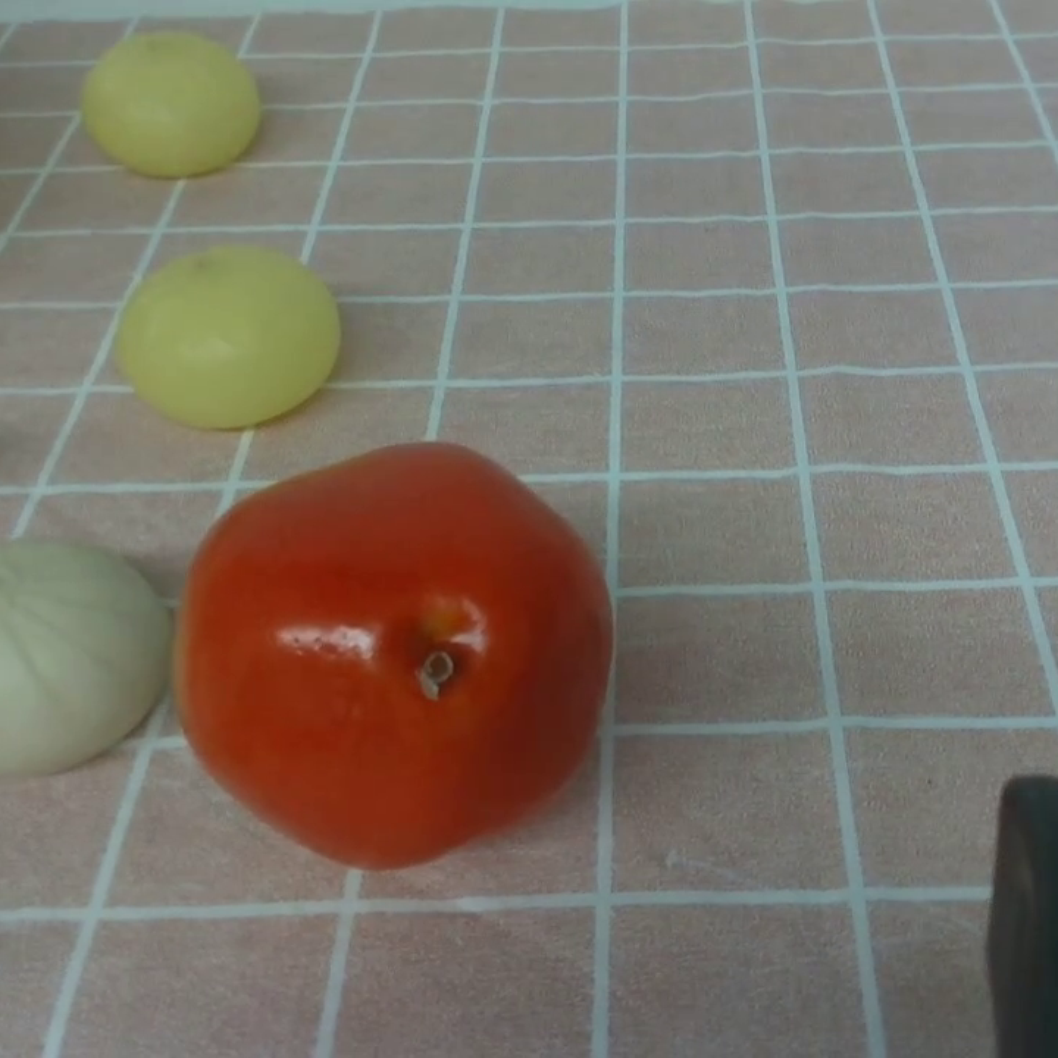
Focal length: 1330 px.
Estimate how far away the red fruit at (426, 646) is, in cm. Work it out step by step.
Real size: about 7.6 cm
Edge pixels: (185, 728), (603, 587)
Size in the image = sqrt((603 - 185)^2 + (728 - 587)^2) = 441 px
Distance from the camera = focal length * real size / size in the image = 1330 * 7.6 / 441 = 22.9 cm
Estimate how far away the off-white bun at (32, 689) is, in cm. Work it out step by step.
Real size: about 4.9 cm
Edge pixels: (29, 776), (38, 540)
Size in the image = sqrt((38 - 29)^2 + (776 - 540)^2) = 236 px
Distance from the camera = focal length * real size / size in the image = 1330 * 4.9 / 236 = 27.6 cm
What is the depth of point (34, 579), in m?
0.274
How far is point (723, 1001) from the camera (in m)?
0.247
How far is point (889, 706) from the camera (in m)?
0.293
